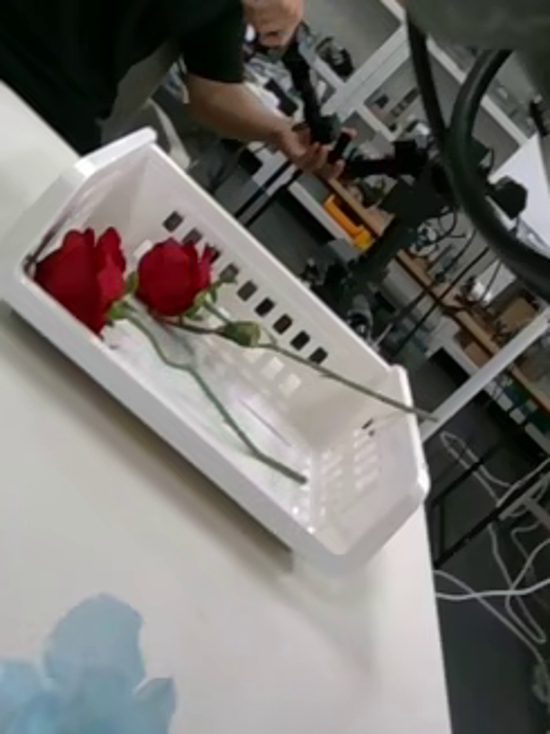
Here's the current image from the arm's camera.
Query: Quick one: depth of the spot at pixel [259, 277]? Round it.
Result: Approximately 35 inches.
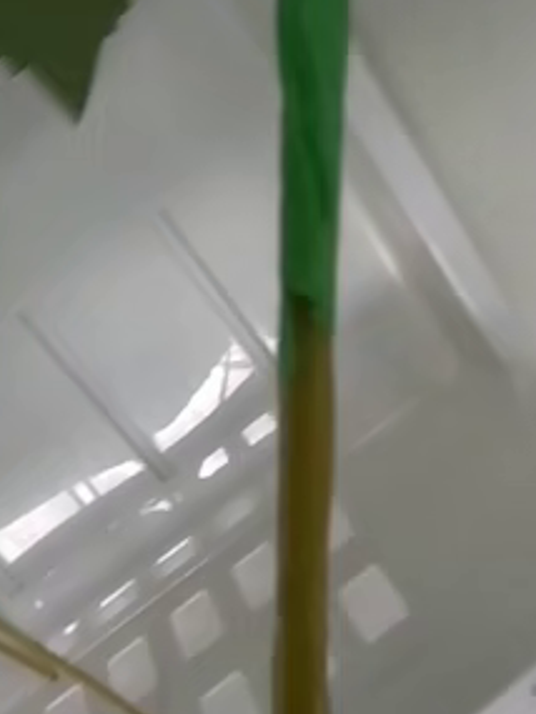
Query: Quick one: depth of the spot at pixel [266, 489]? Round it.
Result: Approximately 13 inches.
